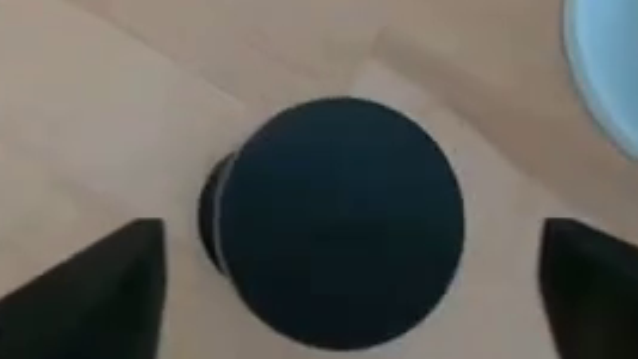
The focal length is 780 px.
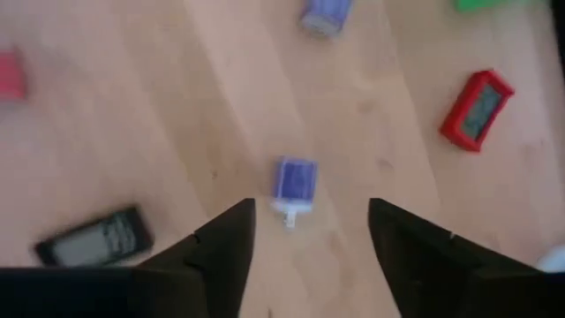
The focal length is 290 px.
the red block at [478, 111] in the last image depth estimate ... 25 centimeters.
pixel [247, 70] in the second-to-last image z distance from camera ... 24 centimeters.
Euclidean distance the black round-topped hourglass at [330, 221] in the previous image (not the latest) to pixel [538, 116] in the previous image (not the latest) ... 14 centimeters.
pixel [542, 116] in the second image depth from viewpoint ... 28 centimeters.
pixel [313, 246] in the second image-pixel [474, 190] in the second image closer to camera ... Pixel [313, 246] in the second image.
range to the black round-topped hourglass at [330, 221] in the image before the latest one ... 13 centimeters.
